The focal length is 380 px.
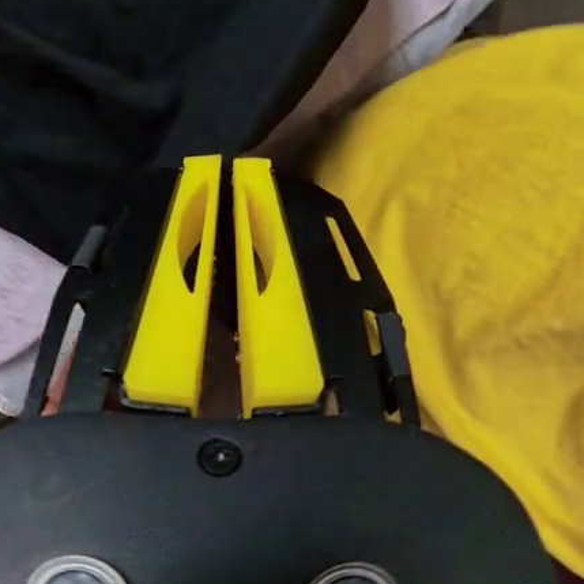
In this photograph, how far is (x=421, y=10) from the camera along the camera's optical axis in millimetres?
495

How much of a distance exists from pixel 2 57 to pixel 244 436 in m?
0.348

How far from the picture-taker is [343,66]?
43.1 centimetres

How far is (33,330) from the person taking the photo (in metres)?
0.322

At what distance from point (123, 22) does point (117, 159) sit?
0.432 ft

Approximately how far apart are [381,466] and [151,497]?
3.5cm

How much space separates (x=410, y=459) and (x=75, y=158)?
32.9 cm

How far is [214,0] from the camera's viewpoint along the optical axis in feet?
0.988

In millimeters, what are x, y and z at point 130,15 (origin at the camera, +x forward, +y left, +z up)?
(263, 143, 246)

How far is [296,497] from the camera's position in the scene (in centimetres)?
5.6

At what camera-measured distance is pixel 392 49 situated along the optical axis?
483 mm

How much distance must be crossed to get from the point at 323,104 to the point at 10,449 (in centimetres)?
46.2

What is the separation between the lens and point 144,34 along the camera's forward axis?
0.278 meters

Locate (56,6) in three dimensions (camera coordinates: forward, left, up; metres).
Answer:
(0.221, 0.199, 0.236)

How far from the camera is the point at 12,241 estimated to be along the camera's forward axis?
11.45 inches

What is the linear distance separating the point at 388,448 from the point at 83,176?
32.4 centimetres

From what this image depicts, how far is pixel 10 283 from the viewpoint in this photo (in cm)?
29.8

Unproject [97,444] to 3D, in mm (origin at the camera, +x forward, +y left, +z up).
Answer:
(54, 28, -25)
